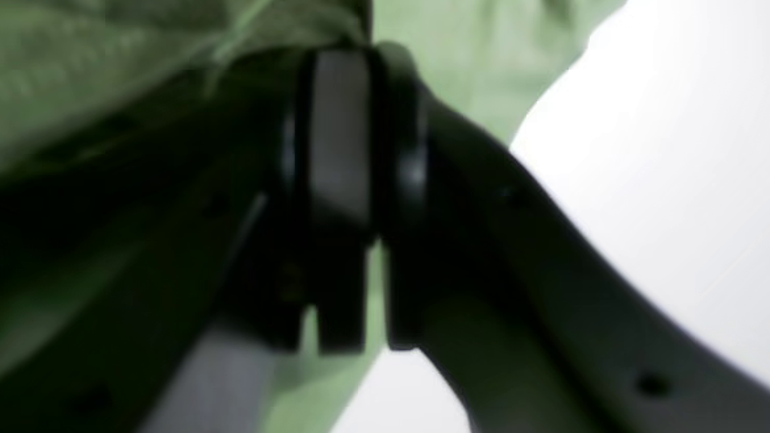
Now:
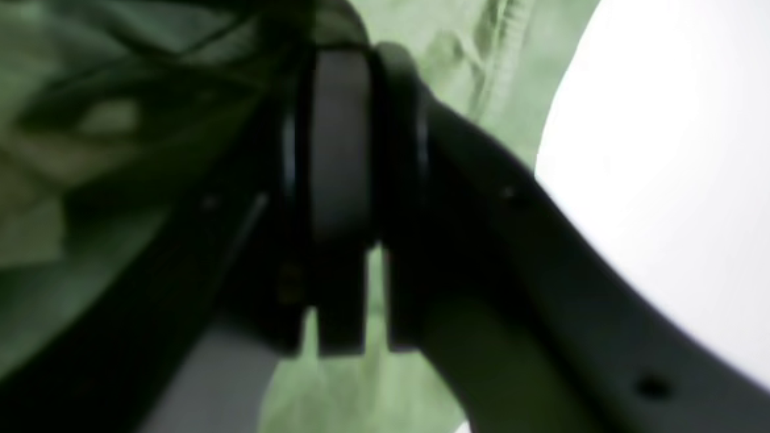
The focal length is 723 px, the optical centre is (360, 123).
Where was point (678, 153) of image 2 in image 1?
out of view
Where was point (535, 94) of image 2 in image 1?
out of view
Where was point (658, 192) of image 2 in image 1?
out of view
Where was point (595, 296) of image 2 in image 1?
on the gripper
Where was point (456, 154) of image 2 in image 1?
on the gripper
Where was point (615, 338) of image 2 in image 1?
on the gripper
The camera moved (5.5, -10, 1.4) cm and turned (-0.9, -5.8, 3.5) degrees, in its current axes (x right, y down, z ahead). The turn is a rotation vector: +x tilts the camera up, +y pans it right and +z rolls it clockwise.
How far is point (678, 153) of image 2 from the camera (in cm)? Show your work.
Match in image 1: out of view, so can't triangulate
Estimated depth: about 26.0 cm
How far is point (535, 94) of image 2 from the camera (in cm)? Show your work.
Match in image 1: out of view, so can't triangulate
Estimated depth: about 22.7 cm
